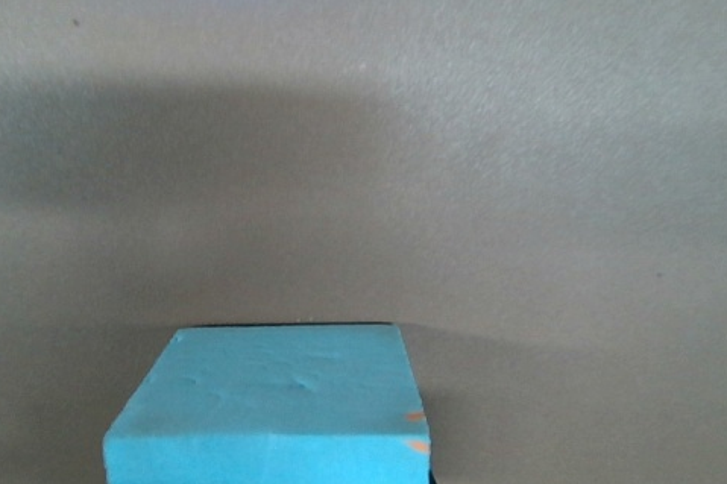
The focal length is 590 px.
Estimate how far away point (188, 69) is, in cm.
15.2
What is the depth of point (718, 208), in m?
0.158
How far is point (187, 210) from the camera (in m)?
0.160
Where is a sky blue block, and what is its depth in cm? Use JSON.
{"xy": [267, 458], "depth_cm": 11.3}
